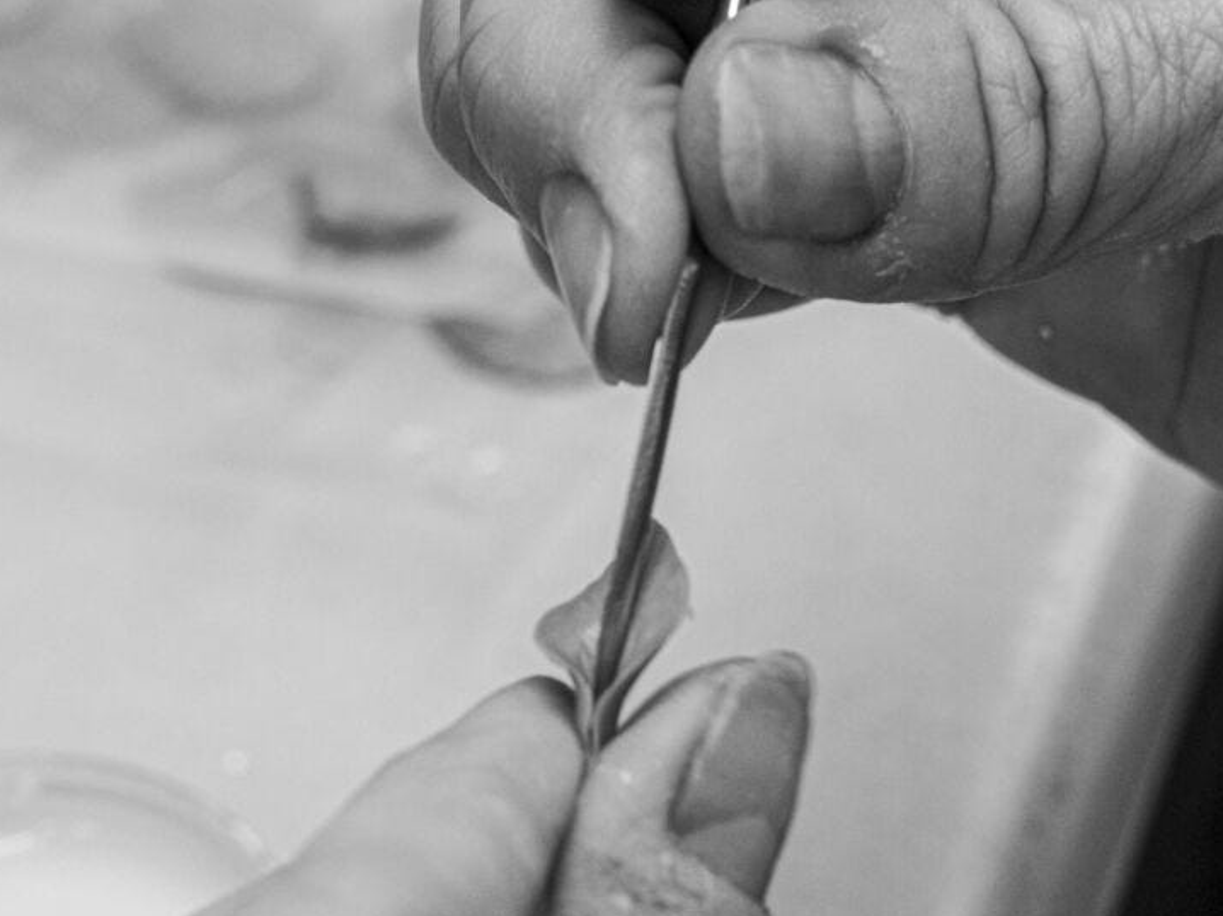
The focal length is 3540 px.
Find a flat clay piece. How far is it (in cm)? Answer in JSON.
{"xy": [637, 644], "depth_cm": 23.2}
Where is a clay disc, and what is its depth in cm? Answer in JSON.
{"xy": [232, 46], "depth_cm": 37.1}
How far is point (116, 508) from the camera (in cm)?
32.7
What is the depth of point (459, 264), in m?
0.35
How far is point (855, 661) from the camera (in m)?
0.32
